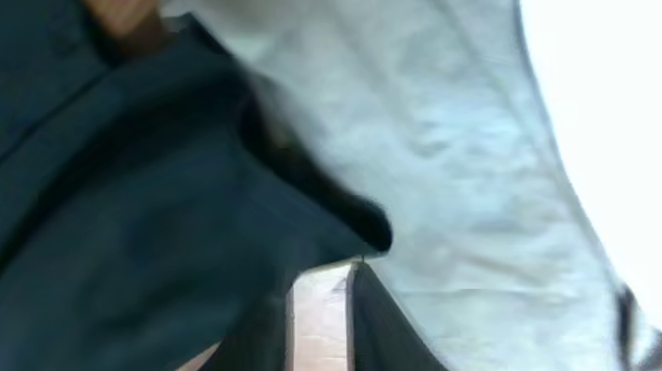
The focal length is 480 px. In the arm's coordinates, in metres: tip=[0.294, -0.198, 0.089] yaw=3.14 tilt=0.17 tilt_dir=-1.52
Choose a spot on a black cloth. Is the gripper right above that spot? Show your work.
Black cloth: pixel (119, 247)
Spot straight below the gripper: (318, 168)
Error right in the picture: about -0.082 m
Error up in the picture: about -0.039 m
Picture right, in the arm's axes = (cos(yaw), sin(yaw)) = (cos(3.14), sin(3.14)) = (-1.000, 0.002)
Picture up, in the arm's axes = (-sin(yaw), cos(yaw)) = (-0.002, -1.000)
Move = error right * picture right + error up * picture up = -0.082 * (-1.000, 0.002) + (-0.039) * (-0.002, -1.000) = (0.082, 0.039) m
New position = tip + move = (0.294, -0.198) + (0.082, 0.039) = (0.376, -0.159) m
Length of the move = sqrt(0.082^2 + 0.039^2) = 0.091 m
Lined up (within 0.02 m)? 0.091 >= 0.02, so no
